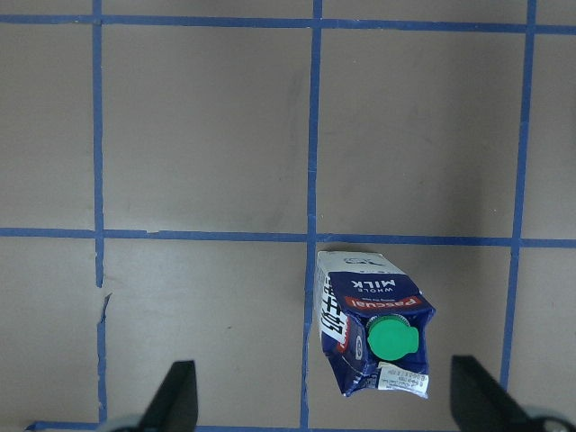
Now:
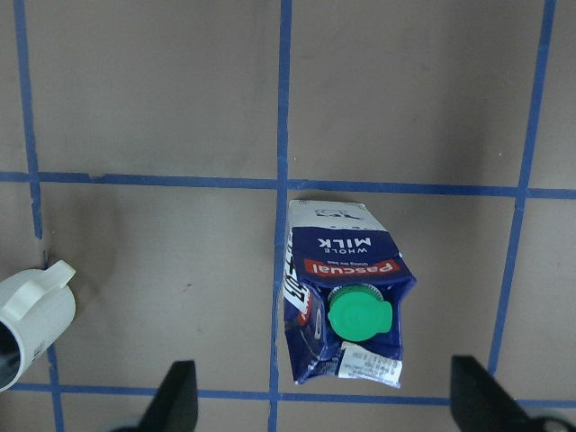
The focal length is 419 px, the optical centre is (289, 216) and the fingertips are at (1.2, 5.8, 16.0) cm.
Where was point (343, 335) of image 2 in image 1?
[380, 355]
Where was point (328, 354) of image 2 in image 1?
[369, 371]
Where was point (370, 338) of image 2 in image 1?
[401, 358]
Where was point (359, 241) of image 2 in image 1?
[385, 282]
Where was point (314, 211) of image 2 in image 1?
[343, 260]
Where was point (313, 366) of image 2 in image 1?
[357, 381]
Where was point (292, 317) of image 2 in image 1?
[331, 347]
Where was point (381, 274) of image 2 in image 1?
[407, 307]
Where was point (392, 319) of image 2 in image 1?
[419, 342]
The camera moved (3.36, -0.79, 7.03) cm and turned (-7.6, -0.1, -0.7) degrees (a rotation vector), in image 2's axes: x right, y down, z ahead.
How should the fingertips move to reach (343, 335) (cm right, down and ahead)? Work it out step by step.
Same point in image 1: (380, 355)
Lens distortion: small
With the camera's turn undone = (380, 355) rotated by (7.6, 0.1, 0.7) degrees = (376, 297)
Parallax in y = 297 − 335 = -38 px
Pixels from centre = 297 − 216 = 81 px
Depth = (focal length × move down − pixels from centre × move ahead) ÷ parallax = (419 × (-0.79) − 81 × 7.03) ÷ (-38) = (-331.01 − 569.43) ÷ (-38) = -900.44 ÷ (-38) = 23.7 cm
Right of the camera = (x − centre x) × depth ÷ focal length = (343 − 289) × 23.7 ÷ 419 = 3.1 cm
Down from the camera = (y − centre y) × depth ÷ focal length = (335 − 216) × 23.7 ÷ 419 = 6.7 cm
From the fingertips = (right, down, depth) − fingertips = (3.1, 6.7, 23.7) − (1.2, 5.8, 16.0) = (1.9, 0.9, 7.7) cm
Between the fingers? no
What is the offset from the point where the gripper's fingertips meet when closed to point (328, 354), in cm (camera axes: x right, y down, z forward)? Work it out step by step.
Same point in image 1: (369, 371)
Lens distortion: small
With the camera's turn undone = (369, 371) rotated by (7.6, 0.1, 0.7) degrees = (365, 311)
Parallax in y = 311 − 354 = -43 px
Pixels from centre = 311 − 216 = 95 px
Depth = (focal length × move down − pixels from centre × move ahead) ÷ parallax = (419 × (-0.79) − 95 × 7.03) ÷ (-43) = (-331.01 − 667.85) ÷ (-43) = -998.86 ÷ (-43) = 23.2 cm
Right of the camera = (x − centre x) × depth ÷ focal length = (328 − 289) × 23.2 ÷ 419 = 2.2 cm
Down from the camera = (y − centre y) × depth ÷ focal length = (354 − 216) × 23.2 ÷ 419 = 7.6 cm
From the fingertips = (right, down, depth) − fingertips = (2.2, 7.6, 23.2) − (1.2, 5.8, 16.0) = (1.0, 1.8, 7.2) cm
Between the fingers? no
